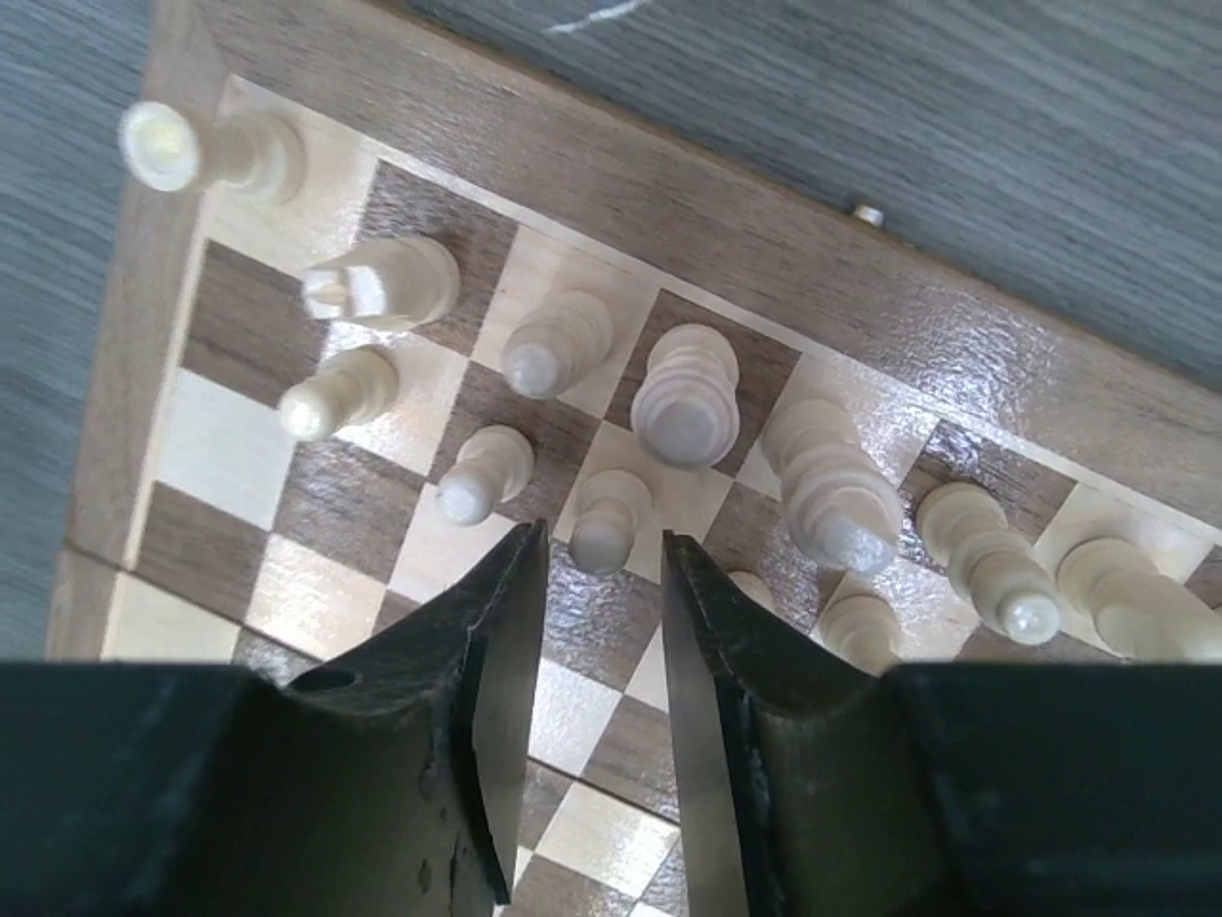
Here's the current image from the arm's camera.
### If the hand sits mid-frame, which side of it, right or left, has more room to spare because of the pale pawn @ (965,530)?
Left

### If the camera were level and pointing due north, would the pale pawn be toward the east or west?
East

